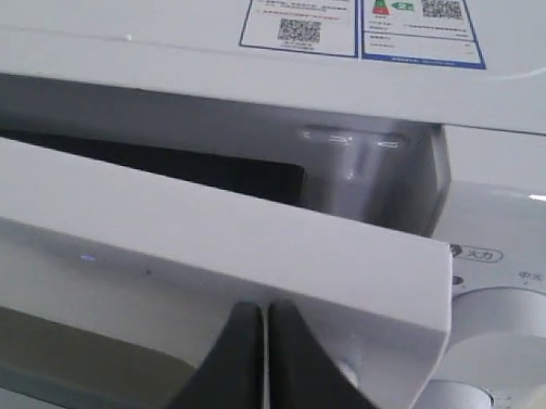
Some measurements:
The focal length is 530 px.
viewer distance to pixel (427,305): 4.7 in
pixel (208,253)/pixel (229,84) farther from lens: pixel (229,84)
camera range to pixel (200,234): 5.0 in
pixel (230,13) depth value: 8.8 in
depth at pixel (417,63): 8.0 in
